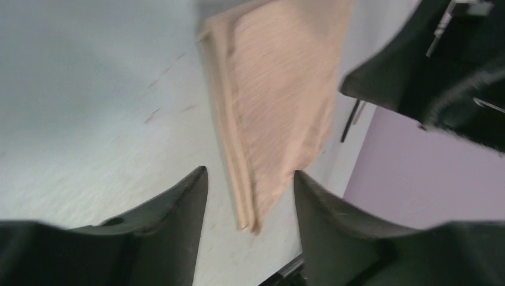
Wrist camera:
Camera view: the cloth at (274, 40) left or right of the gripper?
(a) left
(b) right
b
From the tips of the fingers, how far forward along the approach axis is the cloth at (274, 40)?
(a) 15.1 centimeters
(b) 30.1 centimeters
(c) 60.1 centimeters
(d) 119.8 centimeters
a
